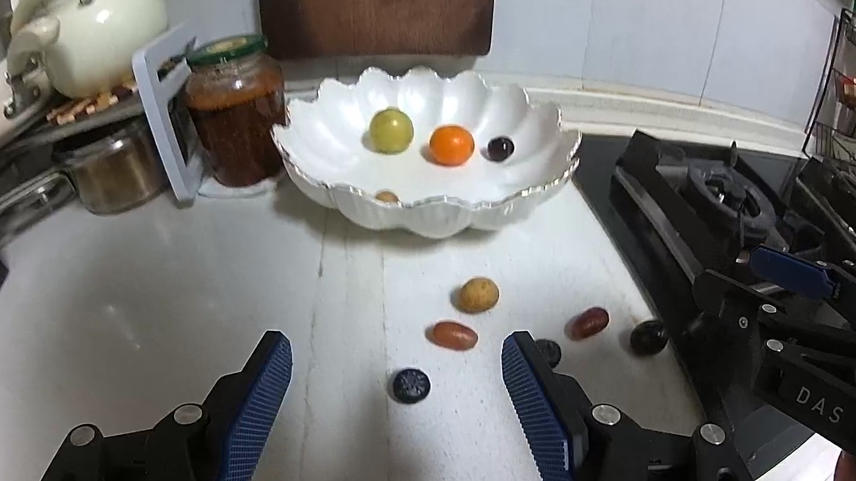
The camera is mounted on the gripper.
**If the image were displayed upside down on a monitor, which of the blueberry located at (409, 382) or the green fruit located at (391, 131) would a viewer see further down the screen?
[a] the blueberry
[b] the green fruit**
b

**Which fits the blank to make this false, closer to or farther from: 'the green fruit located at (391, 131) is ___ the camera than the blueberry located at (409, 382)'?
[a] farther from
[b] closer to**
b

**If a banner gradually covered the image from the bottom up, which of the blueberry located at (409, 382) or the green fruit located at (391, 131) would be hidden first?
[a] the green fruit
[b] the blueberry**
b

